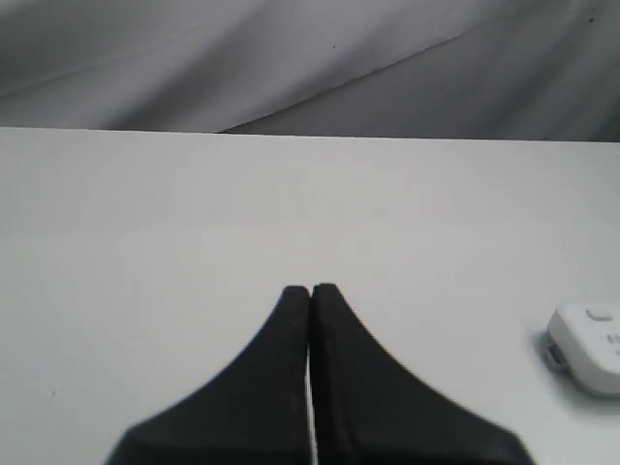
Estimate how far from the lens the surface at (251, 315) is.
roughly 38.9cm
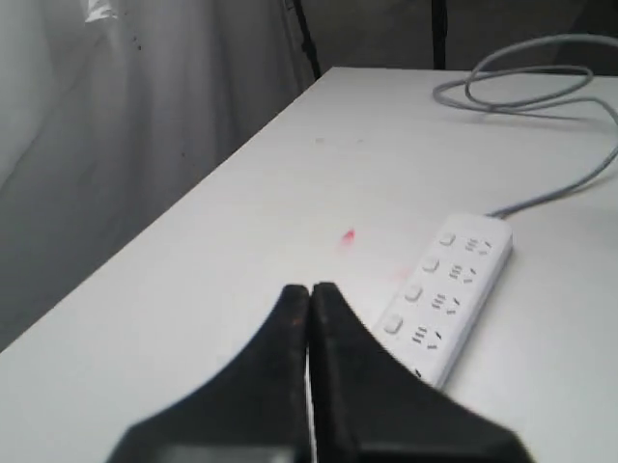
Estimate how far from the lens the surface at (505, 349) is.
roughly 42.4cm
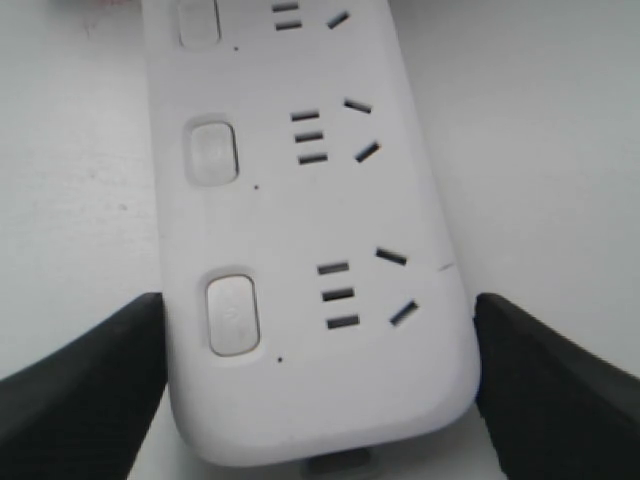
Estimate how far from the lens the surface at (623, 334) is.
roughly 13.8cm
